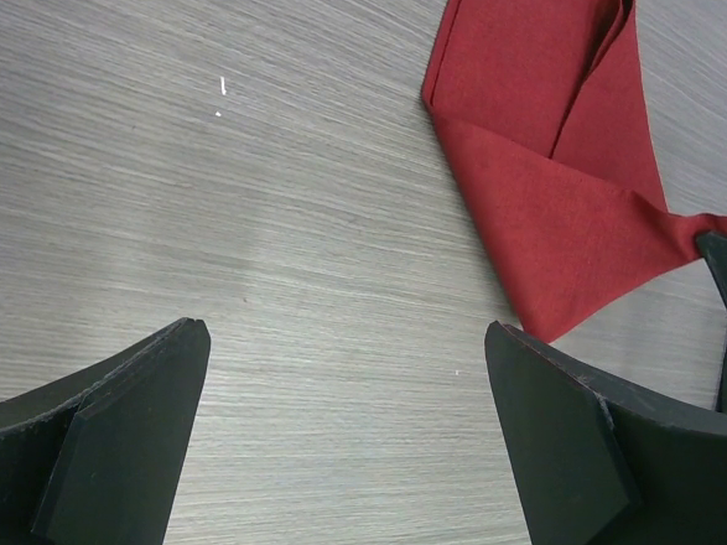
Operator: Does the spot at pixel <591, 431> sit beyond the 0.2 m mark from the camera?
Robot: no
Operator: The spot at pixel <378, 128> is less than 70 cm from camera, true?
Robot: yes
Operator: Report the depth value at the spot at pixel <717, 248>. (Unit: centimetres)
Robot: approx. 36.5 cm
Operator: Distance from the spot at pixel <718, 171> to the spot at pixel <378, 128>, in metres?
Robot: approx. 0.460 m
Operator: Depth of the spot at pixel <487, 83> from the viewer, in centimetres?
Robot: approx. 39.0 cm
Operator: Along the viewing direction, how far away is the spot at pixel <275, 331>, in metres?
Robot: approx. 0.323 m
